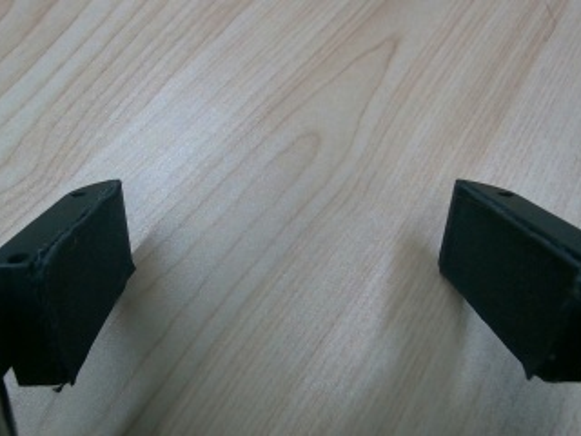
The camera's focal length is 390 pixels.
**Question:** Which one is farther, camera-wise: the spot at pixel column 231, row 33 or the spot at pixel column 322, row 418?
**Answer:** The spot at pixel column 231, row 33

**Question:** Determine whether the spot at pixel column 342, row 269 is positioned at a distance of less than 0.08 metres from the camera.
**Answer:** Nope

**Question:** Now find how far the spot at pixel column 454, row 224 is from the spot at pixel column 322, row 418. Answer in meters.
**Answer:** 0.052 metres

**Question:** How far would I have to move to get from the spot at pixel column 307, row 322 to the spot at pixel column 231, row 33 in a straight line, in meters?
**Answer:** 0.098 metres

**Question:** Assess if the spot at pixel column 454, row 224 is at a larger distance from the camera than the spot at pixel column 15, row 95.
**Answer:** Nope

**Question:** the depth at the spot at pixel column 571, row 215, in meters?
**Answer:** 0.115 metres

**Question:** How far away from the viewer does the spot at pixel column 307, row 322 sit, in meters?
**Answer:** 0.097 metres

